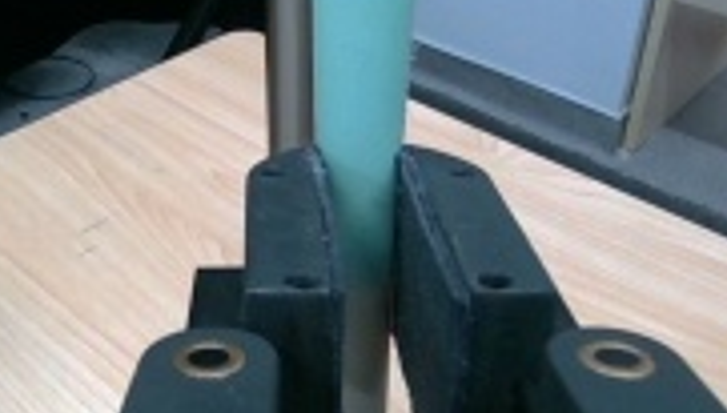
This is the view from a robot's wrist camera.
How far is pixel (359,150) from me, looking through this camera?
1) 0.15 m
2) 0.24 m
3) 0.10 m
=> 3
Compute the norm of the vector from pixel (299,242) to pixel (359,150).
1) 0.02 m
2) 0.03 m
3) 0.05 m
4) 0.09 m
=> 1
Is it the case that pixel (724,38) lies farther from the camera than pixel (463,318)?
1) Yes
2) No
=> 1
pixel (664,42) vs pixel (459,66), which is further away
1) pixel (664,42)
2) pixel (459,66)
=> 2
What distance is pixel (299,242) from the camera at?
1) 0.08 m
2) 0.04 m
3) 0.06 m
=> 1
